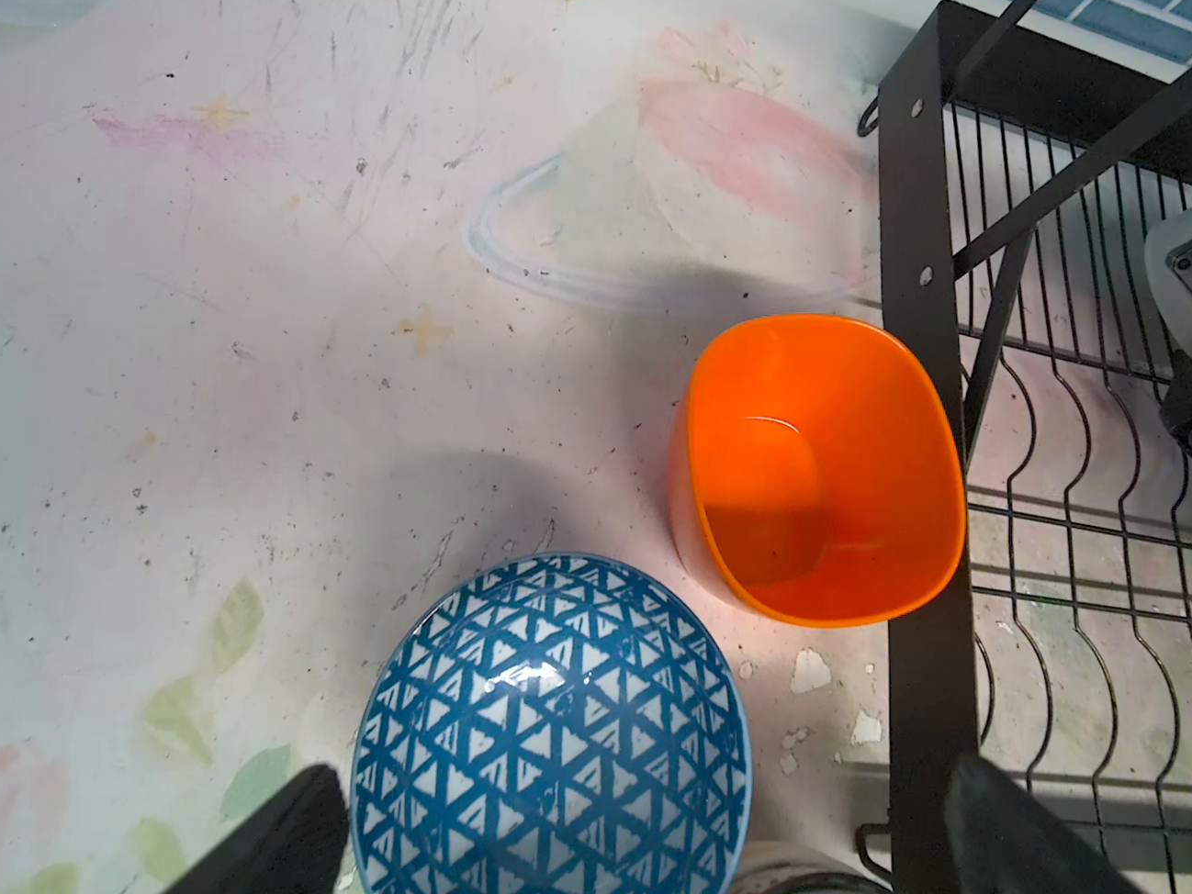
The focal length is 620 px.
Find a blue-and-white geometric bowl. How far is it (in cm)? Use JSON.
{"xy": [550, 767], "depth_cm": 22.5}
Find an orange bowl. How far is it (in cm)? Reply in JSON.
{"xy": [814, 454], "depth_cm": 31.6}
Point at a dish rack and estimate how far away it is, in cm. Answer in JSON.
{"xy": [1119, 657], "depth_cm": 32.0}
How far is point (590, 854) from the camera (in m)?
0.211
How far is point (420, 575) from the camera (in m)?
0.256
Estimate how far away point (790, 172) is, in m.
0.365
